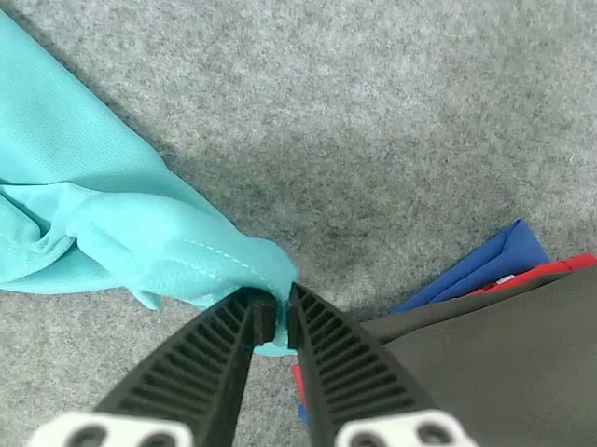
[request] depth of the blue shirt at x=485, y=269
[inches]
[reply] 9.6 inches
[request] What distance is there between the blue shirt at x=485, y=269 and the point at x=147, y=38, in inches?
[reply] 9.0 inches
[request] Could you estimate how far the point at x=147, y=38 is from the camera, in inches?
[reply] 8.9 inches
[request] Which sits in front relative to the camera, the point at x=189, y=92 or the point at x=63, y=192?
[reply] the point at x=63, y=192
[request] How far apart are the point at x=301, y=73 and the point at x=189, y=92 in real space, point to point, in inches?
[reply] 2.5 inches
[request] How much distance lies between the point at x=70, y=323 and the point at x=63, y=192, point to point, in inches?
[reply] 3.3 inches
[request] Would you say the point at x=438, y=119 sits under 7 inches away from the camera? Return a boolean.
[reply] false
[request] The point at x=70, y=323 closer than 7 inches to the lens? Return a boolean.
[reply] false
